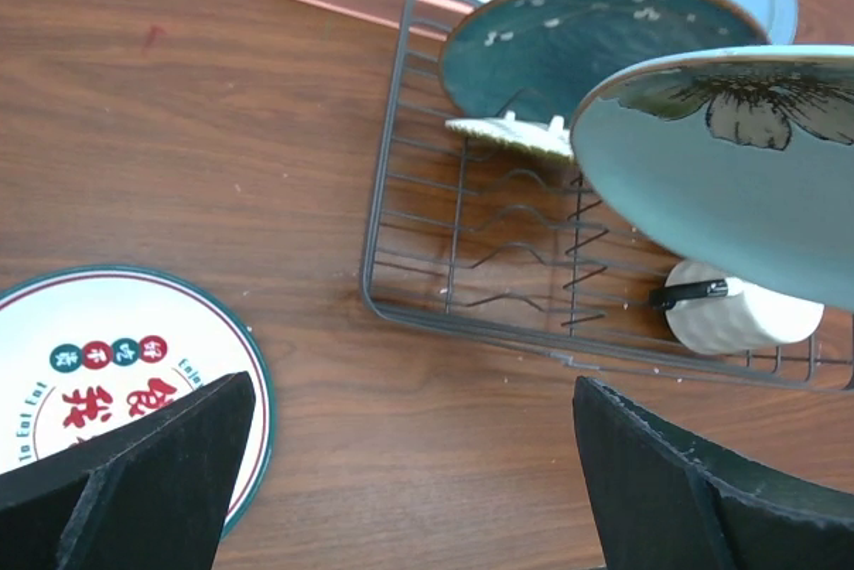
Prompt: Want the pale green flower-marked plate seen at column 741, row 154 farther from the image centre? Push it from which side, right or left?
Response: left

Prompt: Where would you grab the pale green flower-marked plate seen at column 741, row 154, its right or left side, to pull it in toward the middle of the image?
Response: left

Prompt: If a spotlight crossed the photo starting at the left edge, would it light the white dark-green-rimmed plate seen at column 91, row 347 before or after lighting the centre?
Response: before

